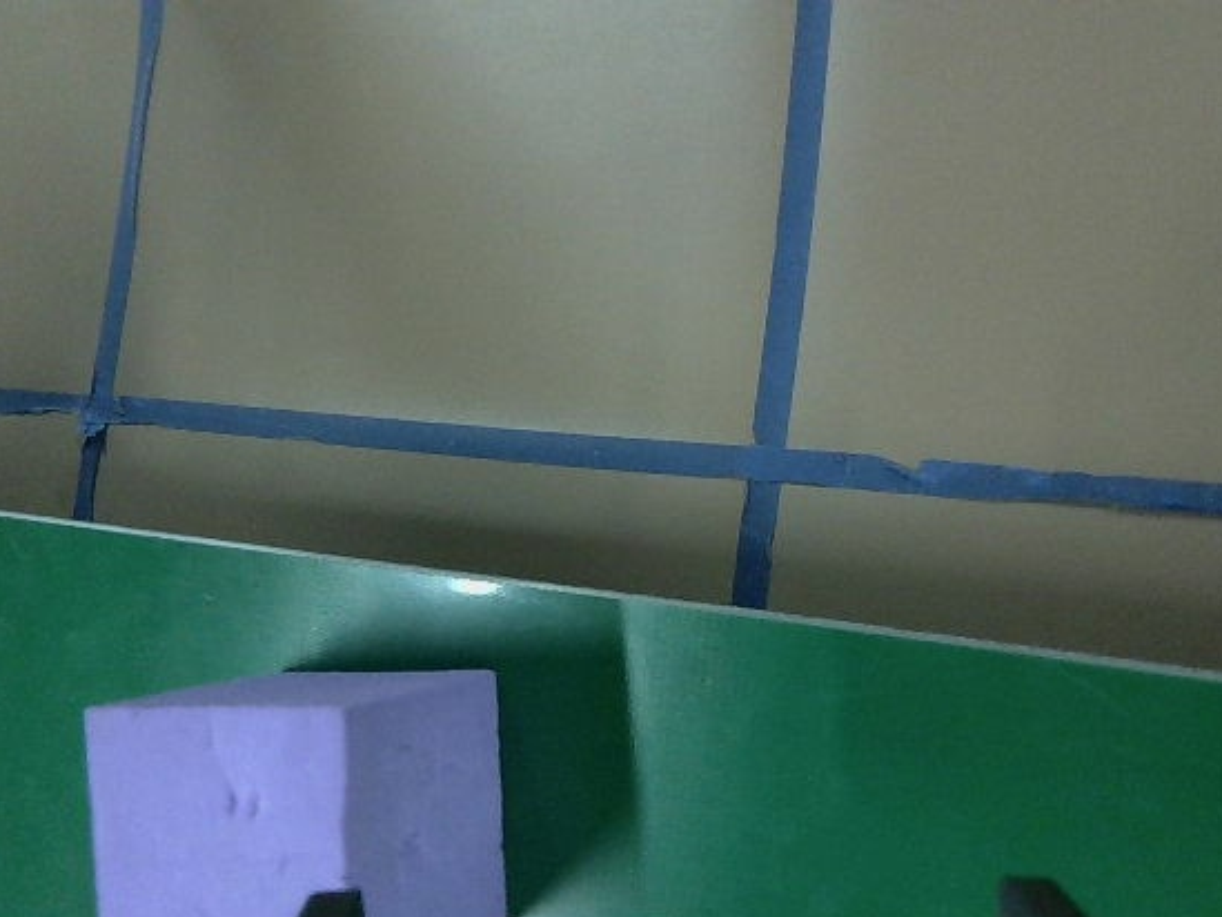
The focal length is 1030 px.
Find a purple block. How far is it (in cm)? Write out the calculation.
Location: (245, 795)
Edge pixels: (96, 860), (499, 844)
Apparent span = √((499 − 96)² + (860 − 844)²) = 403 px
True span ≈ 8.1 cm
Distance from the camera = focal length × true span ÷ apparent span = 1030 × 8.1 ÷ 403 = 20.7 cm
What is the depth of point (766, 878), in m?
0.212
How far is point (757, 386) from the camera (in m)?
0.282
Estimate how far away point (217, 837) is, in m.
0.195
